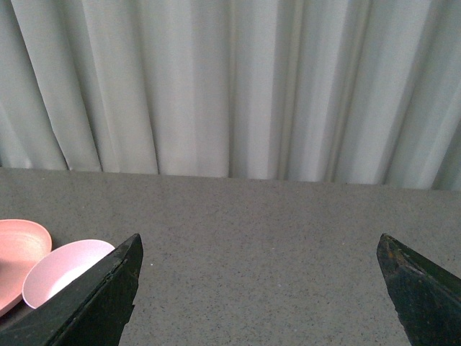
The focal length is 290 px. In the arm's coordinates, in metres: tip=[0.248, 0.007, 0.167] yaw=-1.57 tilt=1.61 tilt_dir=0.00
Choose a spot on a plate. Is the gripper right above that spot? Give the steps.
Plate: at (70, 259)
Going straight down, the gripper lands: below the picture
Offset right in the picture ≈ -0.255 m
Offset up in the picture ≈ 0.244 m
Picture right, in the arm's axes = (cos(yaw), sin(yaw)) = (cos(-1.57), sin(-1.57)) = (0.001, -1.000)
Picture up, in the arm's axes = (-sin(yaw), cos(yaw)) = (1.000, 0.001)
Move = offset right * picture right + offset up * picture up = -0.255 * (0.001, -1.000) + 0.244 * (1.000, 0.001) = (0.244, 0.255) m
Target = tip + move = (0.248, 0.007) + (0.244, 0.255) = (0.492, 0.262) m
Length of the move = sqrt(0.244^2 + 0.255^2) = 0.353 m
Lined up (within 0.02 m)? 0.353 >= 0.02, so no
